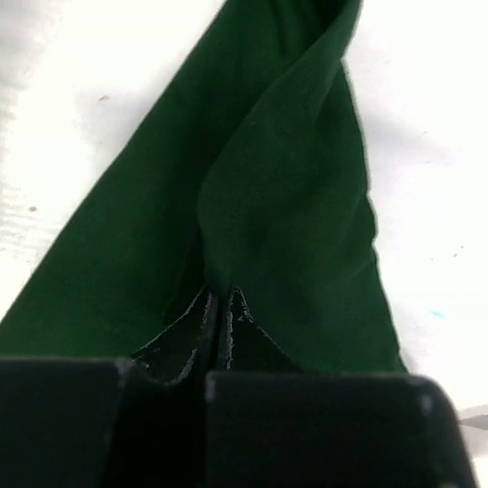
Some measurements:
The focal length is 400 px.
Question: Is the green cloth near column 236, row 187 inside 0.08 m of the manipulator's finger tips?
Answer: Yes

